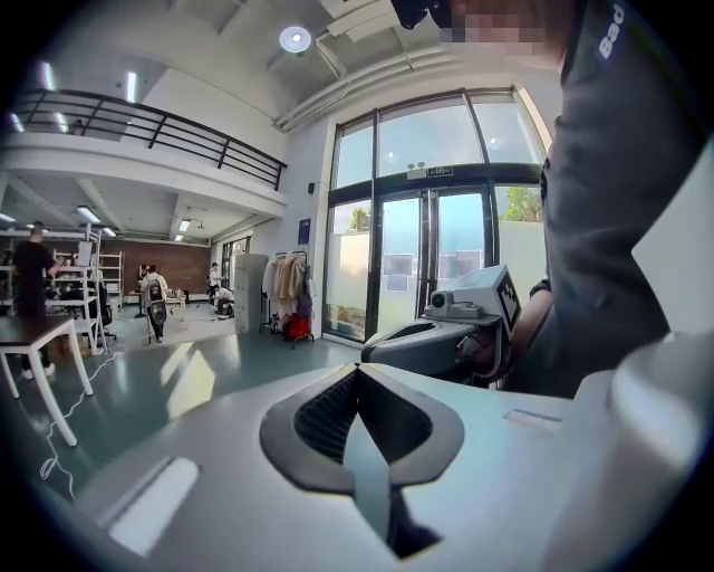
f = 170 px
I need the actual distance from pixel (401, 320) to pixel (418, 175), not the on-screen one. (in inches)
Looks like 80.4 in.
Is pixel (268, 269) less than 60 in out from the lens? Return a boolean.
false
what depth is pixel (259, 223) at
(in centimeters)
Its depth is about 357.8 cm.
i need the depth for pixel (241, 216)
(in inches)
I'd say 140.2 in.
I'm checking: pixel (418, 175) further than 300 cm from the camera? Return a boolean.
false
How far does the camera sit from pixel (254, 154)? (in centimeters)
It's about 249.7 cm away.
